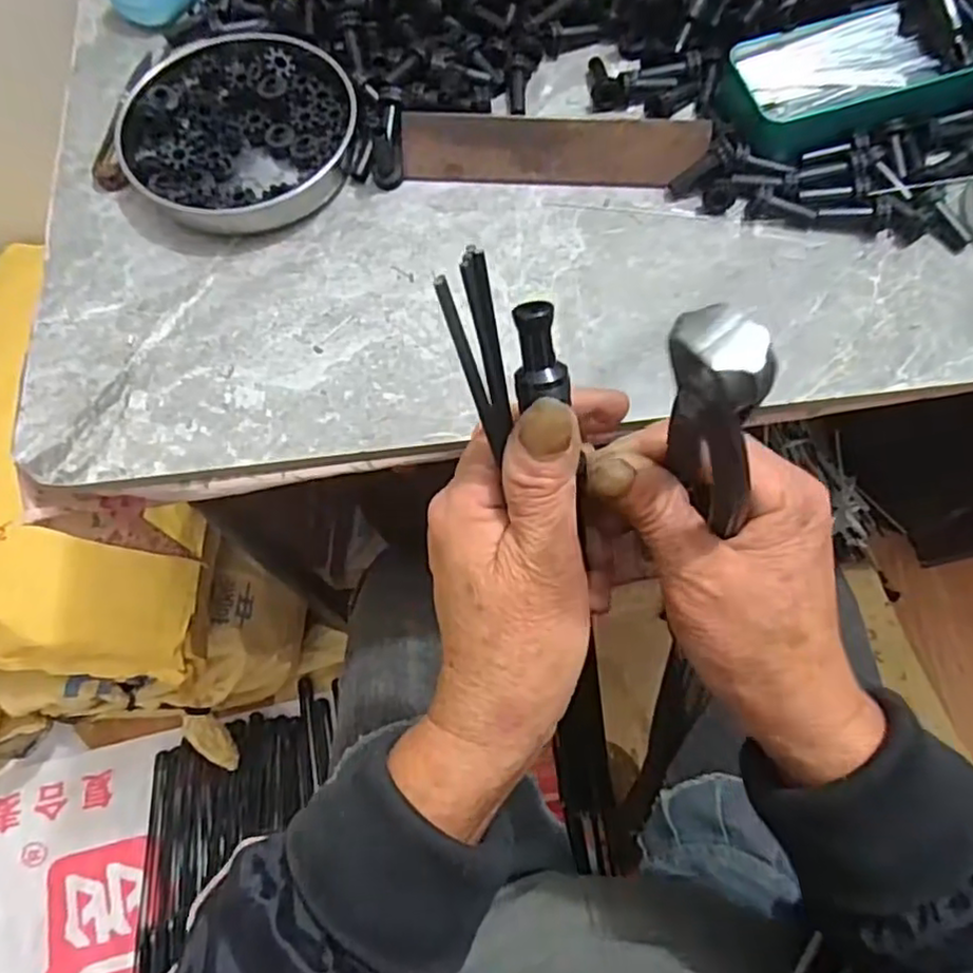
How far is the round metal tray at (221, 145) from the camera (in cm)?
42.1
